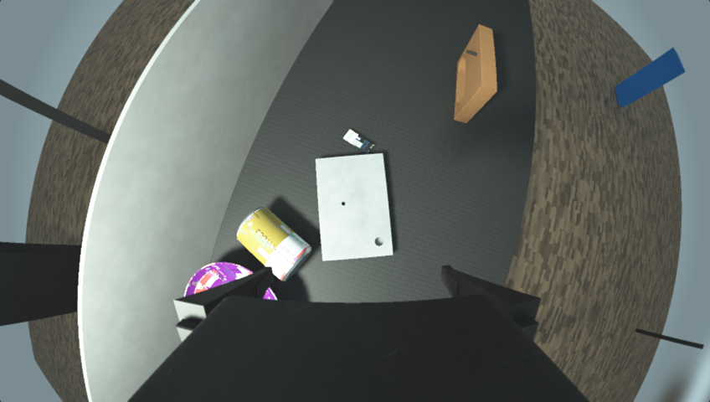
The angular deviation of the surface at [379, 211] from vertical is 90 degrees.
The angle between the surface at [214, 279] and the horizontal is 49 degrees.
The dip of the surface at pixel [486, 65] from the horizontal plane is 0 degrees.
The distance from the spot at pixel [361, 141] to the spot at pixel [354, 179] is 7.6 cm.
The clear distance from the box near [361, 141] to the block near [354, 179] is 0.5 cm.
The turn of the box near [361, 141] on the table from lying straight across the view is 35 degrees.
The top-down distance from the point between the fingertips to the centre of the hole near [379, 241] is 4.0 cm.
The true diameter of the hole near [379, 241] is 1.5 cm.
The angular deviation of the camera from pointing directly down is 7 degrees.
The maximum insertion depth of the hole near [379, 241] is 1.2 cm.
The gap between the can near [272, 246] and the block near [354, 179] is 1.7 cm.
